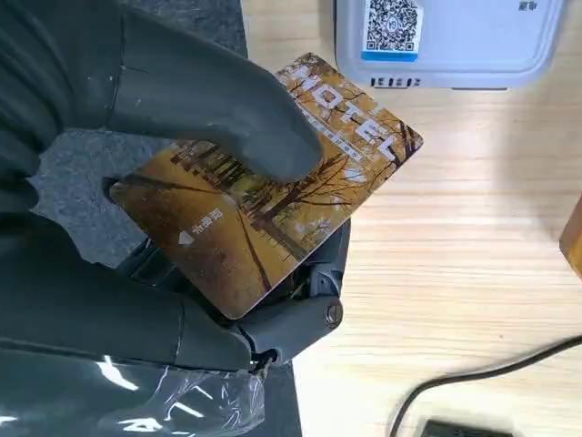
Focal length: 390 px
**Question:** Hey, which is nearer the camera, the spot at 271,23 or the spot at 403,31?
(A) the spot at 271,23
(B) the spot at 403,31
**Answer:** (B) the spot at 403,31

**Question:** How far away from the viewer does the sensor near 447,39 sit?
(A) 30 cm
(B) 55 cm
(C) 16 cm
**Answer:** (C) 16 cm

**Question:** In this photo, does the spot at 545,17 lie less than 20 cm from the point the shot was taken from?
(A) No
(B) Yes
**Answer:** (B) Yes

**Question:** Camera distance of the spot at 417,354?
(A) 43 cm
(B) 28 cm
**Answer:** (B) 28 cm

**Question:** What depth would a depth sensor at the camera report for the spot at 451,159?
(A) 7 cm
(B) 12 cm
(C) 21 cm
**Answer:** (C) 21 cm

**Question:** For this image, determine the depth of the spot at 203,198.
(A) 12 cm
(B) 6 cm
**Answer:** (A) 12 cm

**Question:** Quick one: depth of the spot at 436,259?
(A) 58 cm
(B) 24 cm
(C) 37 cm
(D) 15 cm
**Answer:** (B) 24 cm

